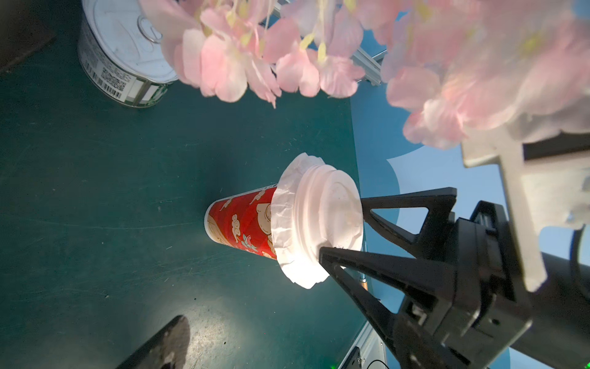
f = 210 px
<question>Order pixel x=533, y=73 and pixel x=428, y=235 by distance to the camera: which is closest?
1. pixel x=428, y=235 2. pixel x=533, y=73</question>
<answer>2. pixel x=533, y=73</answer>
<question>Ranking pixel x=117, y=196 and pixel x=403, y=94 by distance from the camera, which comes out farther?
1. pixel x=403, y=94 2. pixel x=117, y=196</question>
<answer>2. pixel x=117, y=196</answer>
<question>Give me the depth of pixel x=125, y=279.
1. 5.9 cm 2. 11.1 cm 3. 39.6 cm 4. 21.0 cm</question>
<answer>4. 21.0 cm</answer>
<question>What distance separates pixel x=426, y=58 from the camera?
1. 17.6 cm 2. 36.9 cm 3. 8.4 cm 4. 77.5 cm</question>
<answer>3. 8.4 cm</answer>
<question>Report the point-to-point distance between pixel x=428, y=235 and pixel x=426, y=58.
1. 14.2 cm 2. 8.2 cm</question>
<answer>1. 14.2 cm</answer>
<question>What's the depth to pixel x=187, y=216?
1. 12.3 cm 2. 8.5 cm 3. 25.7 cm 4. 17.8 cm</question>
<answer>3. 25.7 cm</answer>
